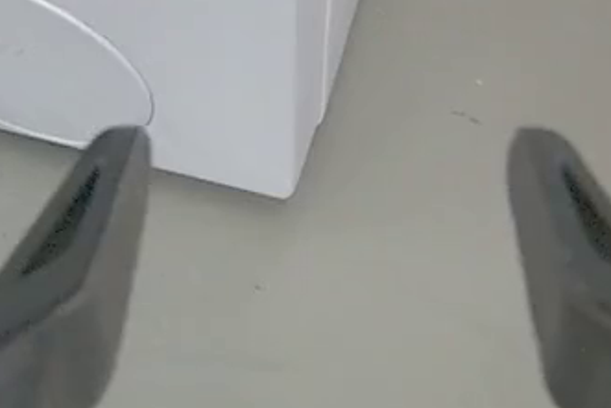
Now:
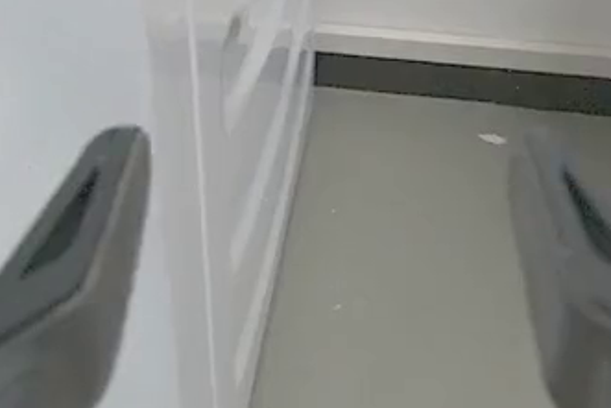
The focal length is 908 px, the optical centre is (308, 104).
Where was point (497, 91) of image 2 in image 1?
out of view
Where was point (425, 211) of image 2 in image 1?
out of view
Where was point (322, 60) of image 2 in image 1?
out of view
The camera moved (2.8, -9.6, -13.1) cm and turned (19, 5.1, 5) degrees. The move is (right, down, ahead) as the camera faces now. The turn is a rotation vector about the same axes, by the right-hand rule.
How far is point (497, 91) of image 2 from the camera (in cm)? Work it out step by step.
In image 1: out of view, so can't triangulate
Depth by eye ≈ 90.7 cm
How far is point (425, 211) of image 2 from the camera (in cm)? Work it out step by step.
In image 1: out of view, so can't triangulate
Depth by eye ≈ 79.5 cm
